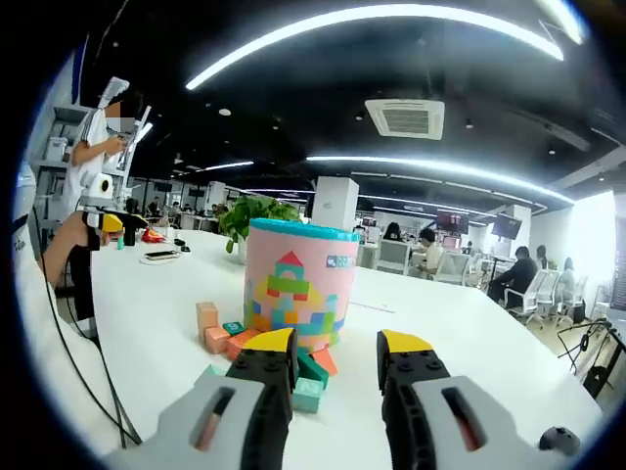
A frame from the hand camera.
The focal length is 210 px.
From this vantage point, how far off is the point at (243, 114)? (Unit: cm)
About 285.5 centimeters.
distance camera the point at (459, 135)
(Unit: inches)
About 96.9 inches.
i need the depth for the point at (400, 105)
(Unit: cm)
About 194.9 centimeters.
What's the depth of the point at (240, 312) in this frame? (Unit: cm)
About 39.4 centimeters.
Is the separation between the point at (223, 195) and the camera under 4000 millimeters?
Nope.
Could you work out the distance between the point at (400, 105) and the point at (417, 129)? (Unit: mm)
About 585 millimeters.
